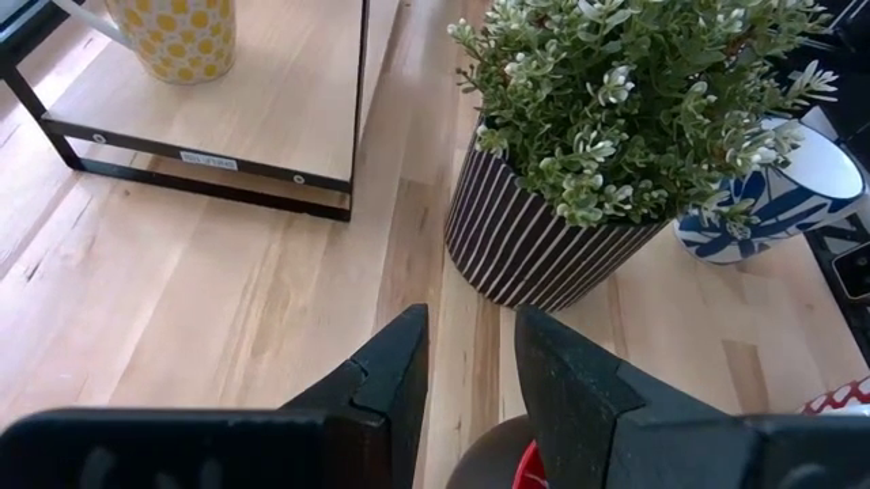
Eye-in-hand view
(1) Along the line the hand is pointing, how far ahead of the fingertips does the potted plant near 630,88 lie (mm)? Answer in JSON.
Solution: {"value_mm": 92}
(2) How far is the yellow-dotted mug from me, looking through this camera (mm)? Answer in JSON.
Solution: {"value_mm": 283}
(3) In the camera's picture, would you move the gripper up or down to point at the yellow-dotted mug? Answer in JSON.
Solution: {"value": "up"}
